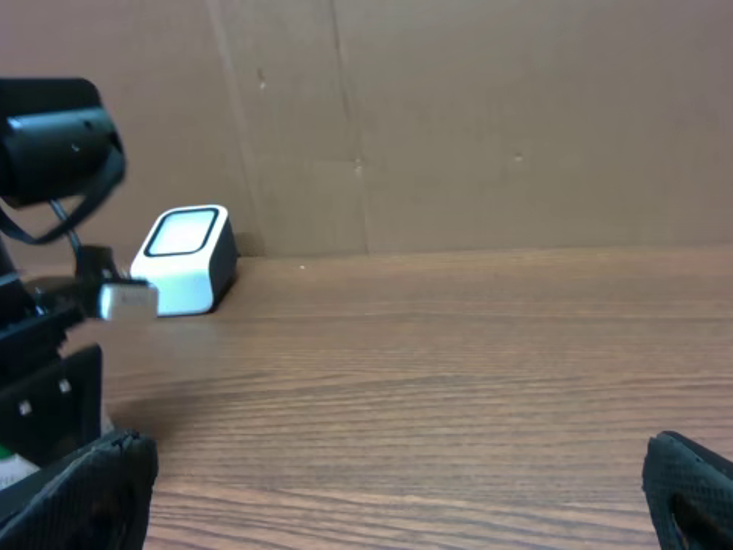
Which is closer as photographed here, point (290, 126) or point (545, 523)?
point (545, 523)

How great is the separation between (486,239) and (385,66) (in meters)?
0.238

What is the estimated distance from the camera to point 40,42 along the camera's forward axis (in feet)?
2.126

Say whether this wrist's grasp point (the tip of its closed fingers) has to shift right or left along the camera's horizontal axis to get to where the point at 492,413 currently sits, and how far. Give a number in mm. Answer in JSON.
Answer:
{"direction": "right", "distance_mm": 85}

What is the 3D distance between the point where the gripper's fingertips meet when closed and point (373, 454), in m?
0.262

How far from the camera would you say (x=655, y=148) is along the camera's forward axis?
524 mm

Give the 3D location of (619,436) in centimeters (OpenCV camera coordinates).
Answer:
(17.1, 10.9, 32.0)

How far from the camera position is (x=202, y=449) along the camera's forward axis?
0.372 metres

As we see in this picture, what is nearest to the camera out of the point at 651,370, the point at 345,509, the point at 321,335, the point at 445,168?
the point at 345,509

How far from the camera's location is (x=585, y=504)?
0.279 m

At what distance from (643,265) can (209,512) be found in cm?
48.7

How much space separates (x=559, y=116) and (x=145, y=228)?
576 millimetres

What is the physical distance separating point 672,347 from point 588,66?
1.005ft

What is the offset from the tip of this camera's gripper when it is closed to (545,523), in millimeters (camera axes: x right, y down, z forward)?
(94, 107, 178)

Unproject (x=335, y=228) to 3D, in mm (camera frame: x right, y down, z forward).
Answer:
(-40, -62, 662)

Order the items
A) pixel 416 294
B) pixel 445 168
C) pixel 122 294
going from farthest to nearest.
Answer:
pixel 445 168 > pixel 416 294 > pixel 122 294

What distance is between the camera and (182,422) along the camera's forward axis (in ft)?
1.326

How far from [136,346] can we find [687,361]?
0.513 meters

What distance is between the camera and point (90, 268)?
34.2cm

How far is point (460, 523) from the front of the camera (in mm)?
283

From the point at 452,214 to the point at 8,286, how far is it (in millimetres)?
459

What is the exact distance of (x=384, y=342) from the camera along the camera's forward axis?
0.465 metres

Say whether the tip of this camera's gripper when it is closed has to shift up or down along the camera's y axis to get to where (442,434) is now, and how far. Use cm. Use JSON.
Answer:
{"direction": "down", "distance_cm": 7.8}

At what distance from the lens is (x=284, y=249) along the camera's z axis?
695 millimetres

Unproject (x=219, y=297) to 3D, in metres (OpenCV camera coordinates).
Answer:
(-0.172, 0.026, 0.603)

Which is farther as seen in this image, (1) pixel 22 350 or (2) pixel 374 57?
(2) pixel 374 57

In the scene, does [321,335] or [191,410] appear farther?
[321,335]
